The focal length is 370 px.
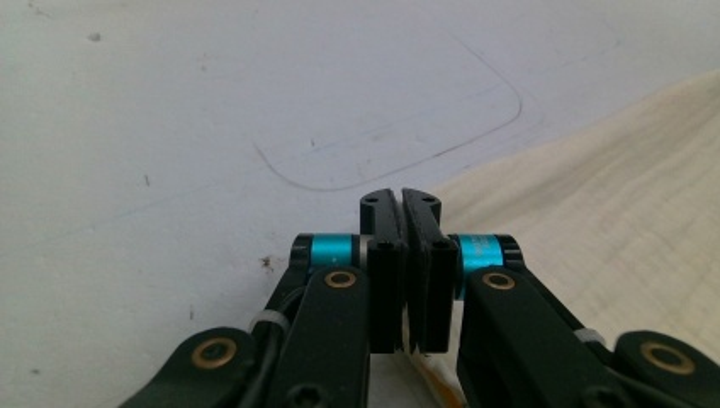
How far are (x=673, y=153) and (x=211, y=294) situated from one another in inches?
9.11

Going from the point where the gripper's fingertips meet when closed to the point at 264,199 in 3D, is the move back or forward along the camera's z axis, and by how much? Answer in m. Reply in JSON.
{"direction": "forward", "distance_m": 0.026}

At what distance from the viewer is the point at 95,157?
5.54 inches

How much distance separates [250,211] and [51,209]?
0.066 metres

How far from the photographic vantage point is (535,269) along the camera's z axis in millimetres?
138

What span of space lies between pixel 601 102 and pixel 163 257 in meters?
0.236

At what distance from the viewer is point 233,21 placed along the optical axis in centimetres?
21.0

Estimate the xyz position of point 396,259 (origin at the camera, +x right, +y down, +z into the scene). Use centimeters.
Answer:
(0.8, 1.2, 7.8)

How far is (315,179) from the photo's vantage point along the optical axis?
0.490 feet

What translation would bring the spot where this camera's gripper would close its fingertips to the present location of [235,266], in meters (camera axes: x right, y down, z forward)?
(-0.051, 0.013, 0.009)

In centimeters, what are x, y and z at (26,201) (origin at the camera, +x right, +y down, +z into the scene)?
(-11.5, -0.1, 12.6)

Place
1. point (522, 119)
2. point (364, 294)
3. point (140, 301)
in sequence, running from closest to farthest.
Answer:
point (364, 294), point (140, 301), point (522, 119)

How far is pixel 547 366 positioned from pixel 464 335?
0.026 metres

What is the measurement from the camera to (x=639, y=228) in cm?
15.7

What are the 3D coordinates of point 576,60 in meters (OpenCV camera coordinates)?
(0.140, -0.093, 0.237)

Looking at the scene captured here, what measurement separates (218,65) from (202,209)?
88mm

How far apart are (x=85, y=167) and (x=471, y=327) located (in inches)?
5.75

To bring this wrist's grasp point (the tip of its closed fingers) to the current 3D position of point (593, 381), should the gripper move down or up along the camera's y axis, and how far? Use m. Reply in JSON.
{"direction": "down", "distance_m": 0.016}

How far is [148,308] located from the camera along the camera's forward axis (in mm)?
111

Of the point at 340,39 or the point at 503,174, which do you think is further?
the point at 340,39

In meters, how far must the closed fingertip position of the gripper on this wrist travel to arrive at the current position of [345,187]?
0.041

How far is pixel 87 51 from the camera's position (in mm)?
176

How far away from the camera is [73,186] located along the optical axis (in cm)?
13.2

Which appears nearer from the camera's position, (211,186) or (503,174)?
(211,186)

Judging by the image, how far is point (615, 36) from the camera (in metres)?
0.265

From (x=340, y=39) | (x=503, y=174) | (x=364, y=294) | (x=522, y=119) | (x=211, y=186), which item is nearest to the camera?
(x=364, y=294)

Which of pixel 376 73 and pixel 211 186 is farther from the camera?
pixel 376 73
